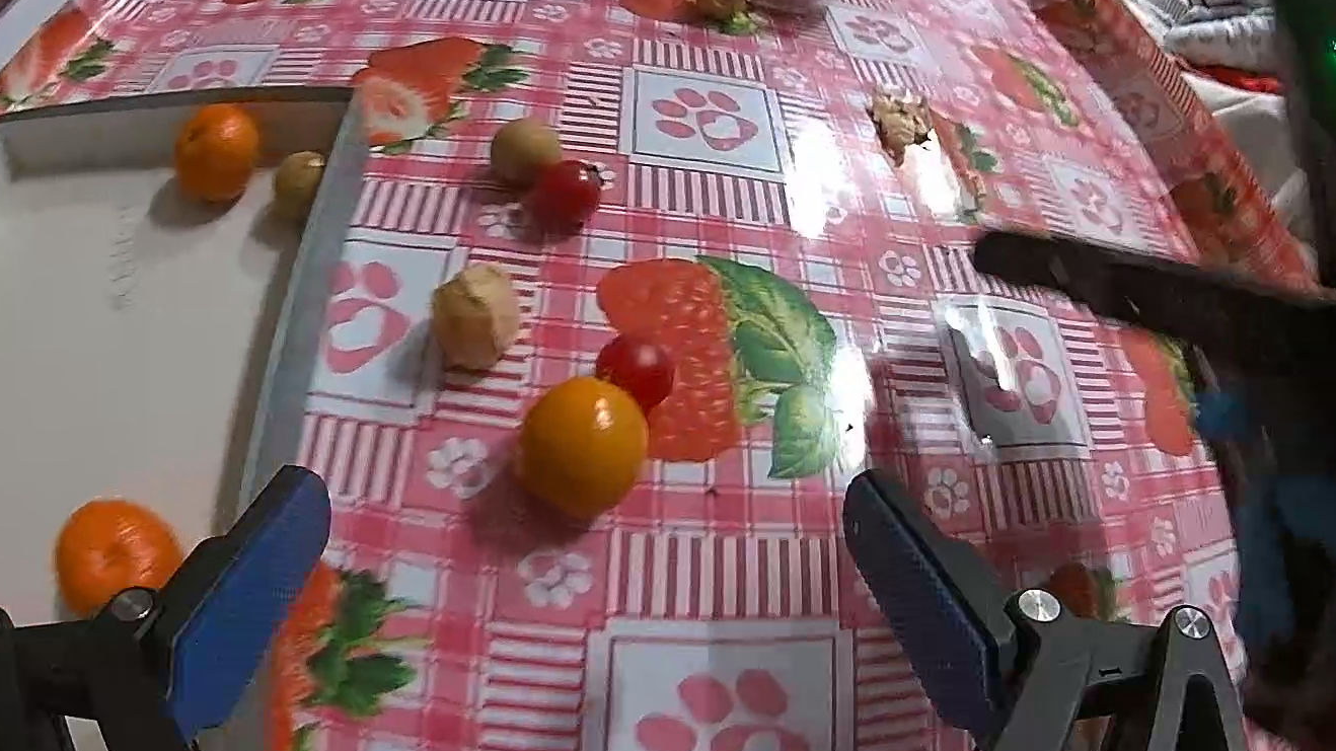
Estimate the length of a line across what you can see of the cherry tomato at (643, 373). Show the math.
Real size: about 2.3 cm
Endpoints: (607, 345), (669, 393)
Apparent size = sqrt((669 - 607)^2 + (393 - 345)^2) = 78 px
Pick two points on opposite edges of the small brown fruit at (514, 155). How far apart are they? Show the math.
Real size: about 2.7 cm
Endpoints: (493, 173), (551, 126)
Apparent size = sqrt((551 - 493)^2 + (173 - 126)^2) = 75 px
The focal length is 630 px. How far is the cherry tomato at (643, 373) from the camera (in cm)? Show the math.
Depth = focal length * real size / apparent size = 630 * 2.3 / 78 = 18.6 cm
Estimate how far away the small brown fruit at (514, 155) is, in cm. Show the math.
Depth = focal length * real size / apparent size = 630 * 2.7 / 75 = 22.7 cm
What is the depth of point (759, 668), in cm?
14.4
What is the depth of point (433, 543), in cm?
15.9
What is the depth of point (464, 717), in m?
0.132
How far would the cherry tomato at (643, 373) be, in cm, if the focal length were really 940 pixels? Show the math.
Depth = focal length * real size / apparent size = 940 * 2.3 / 78 = 27.7 cm
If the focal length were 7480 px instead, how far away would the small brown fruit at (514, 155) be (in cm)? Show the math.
Depth = focal length * real size / apparent size = 7480 * 2.7 / 75 = 269.3 cm
